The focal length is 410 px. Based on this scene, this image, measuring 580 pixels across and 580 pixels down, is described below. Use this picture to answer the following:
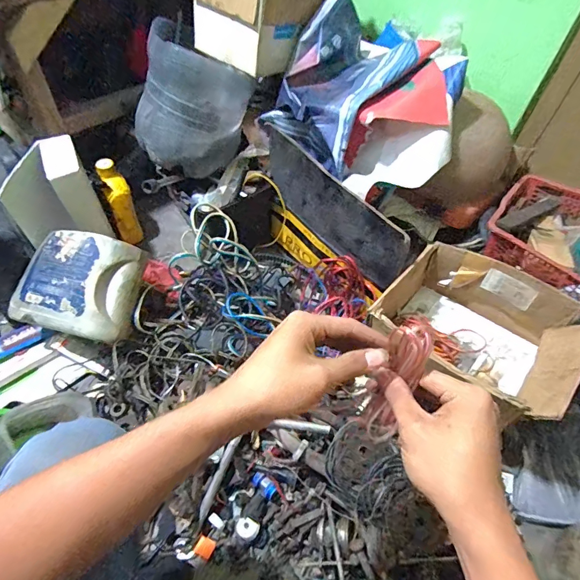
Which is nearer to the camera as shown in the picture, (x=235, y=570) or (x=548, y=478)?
(x=235, y=570)

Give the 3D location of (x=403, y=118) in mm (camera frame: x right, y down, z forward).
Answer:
(193, -293, 694)

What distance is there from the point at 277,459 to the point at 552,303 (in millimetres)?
544

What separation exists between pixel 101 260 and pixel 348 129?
0.508 metres

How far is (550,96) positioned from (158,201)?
94.0 cm

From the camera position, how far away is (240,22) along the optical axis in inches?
30.49

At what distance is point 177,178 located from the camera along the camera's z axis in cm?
95.2

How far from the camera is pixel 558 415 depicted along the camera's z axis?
0.567 metres

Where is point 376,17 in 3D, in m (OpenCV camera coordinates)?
(0.205, -0.649, 0.970)

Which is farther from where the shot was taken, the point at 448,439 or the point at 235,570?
the point at 235,570

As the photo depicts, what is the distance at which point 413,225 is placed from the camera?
0.892 meters

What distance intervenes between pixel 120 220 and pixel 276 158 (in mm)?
416

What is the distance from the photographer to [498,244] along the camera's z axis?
78.3cm

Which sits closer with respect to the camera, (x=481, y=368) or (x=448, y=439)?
(x=448, y=439)

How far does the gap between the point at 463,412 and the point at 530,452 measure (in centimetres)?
62.3

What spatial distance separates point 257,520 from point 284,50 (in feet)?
2.949

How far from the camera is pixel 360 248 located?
2.778 feet

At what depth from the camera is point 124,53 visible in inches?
37.45

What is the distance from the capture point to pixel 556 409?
0.574m

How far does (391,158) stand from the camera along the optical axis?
2.457ft

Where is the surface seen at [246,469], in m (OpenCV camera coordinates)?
(-0.077, 0.319, 0.724)

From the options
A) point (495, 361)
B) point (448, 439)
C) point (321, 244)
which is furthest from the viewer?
point (321, 244)

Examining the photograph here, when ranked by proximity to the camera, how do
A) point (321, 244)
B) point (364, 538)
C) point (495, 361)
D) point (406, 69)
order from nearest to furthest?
point (364, 538) < point (406, 69) < point (495, 361) < point (321, 244)
